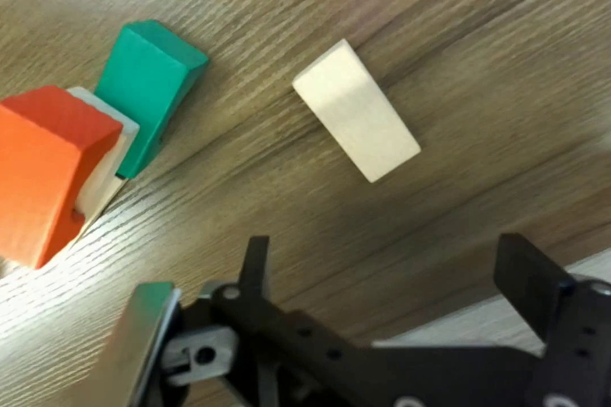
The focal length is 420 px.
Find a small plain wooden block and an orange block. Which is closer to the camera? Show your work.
Small plain wooden block: at (92, 195), depth ≈ 17.9 cm
Orange block: at (52, 137), depth ≈ 13.3 cm
Comparison: 13.3 < 17.9
Closer to the camera: orange block
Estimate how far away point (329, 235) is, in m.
0.233
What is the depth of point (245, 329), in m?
0.100
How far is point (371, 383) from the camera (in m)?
0.074
